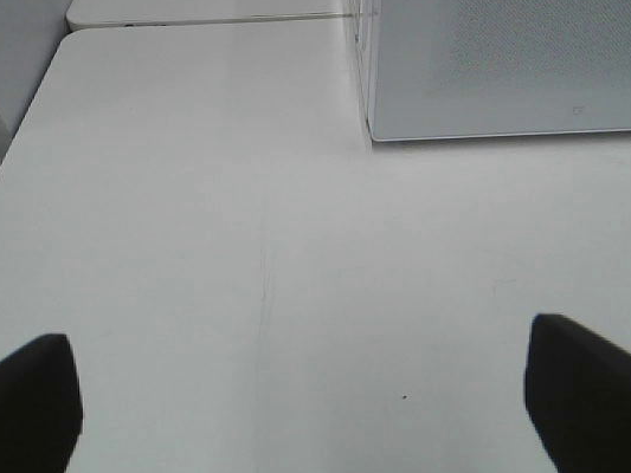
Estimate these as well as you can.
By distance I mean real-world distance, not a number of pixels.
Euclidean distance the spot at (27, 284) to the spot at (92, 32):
37.6 centimeters.
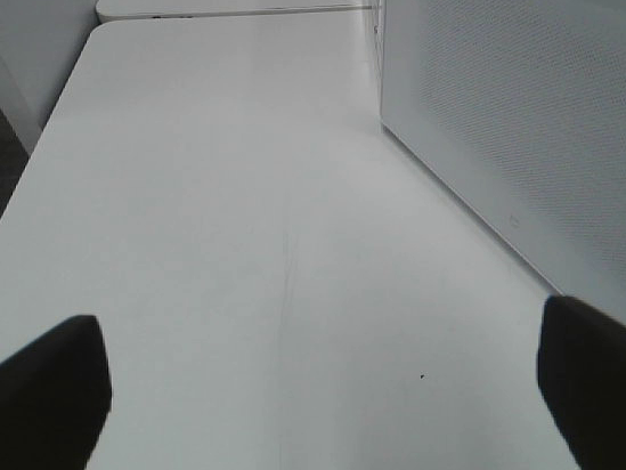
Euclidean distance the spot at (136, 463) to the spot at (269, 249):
18.0 centimeters.
